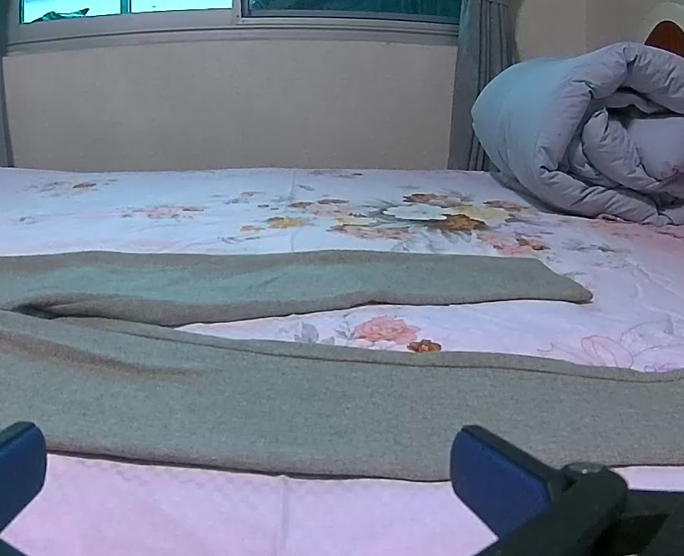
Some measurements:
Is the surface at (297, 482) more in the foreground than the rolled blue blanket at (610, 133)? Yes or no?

yes

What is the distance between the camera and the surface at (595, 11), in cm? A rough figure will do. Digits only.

191

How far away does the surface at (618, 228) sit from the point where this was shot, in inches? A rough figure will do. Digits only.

41

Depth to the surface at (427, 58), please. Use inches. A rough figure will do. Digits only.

80

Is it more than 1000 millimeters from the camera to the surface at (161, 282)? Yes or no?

no

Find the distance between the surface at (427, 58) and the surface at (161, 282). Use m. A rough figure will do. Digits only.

1.65

